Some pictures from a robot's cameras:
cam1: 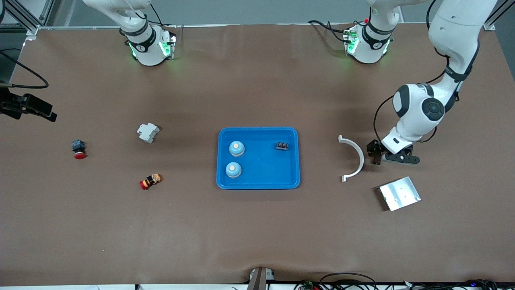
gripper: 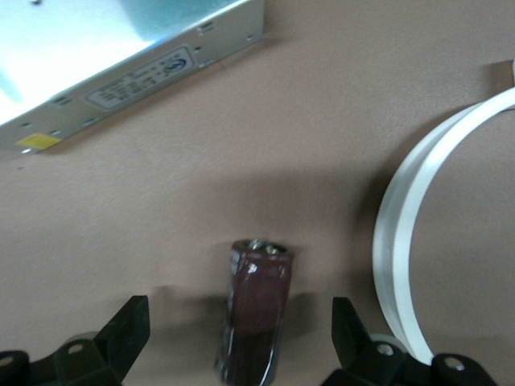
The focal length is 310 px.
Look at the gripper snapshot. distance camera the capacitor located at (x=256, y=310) 14.2cm
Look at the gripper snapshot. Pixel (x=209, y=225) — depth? 16.0cm
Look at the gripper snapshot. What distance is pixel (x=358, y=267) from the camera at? 16.3cm
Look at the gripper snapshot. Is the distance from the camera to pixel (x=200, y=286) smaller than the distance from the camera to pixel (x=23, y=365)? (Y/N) N
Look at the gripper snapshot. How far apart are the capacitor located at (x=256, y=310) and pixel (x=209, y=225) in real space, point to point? 4.8cm
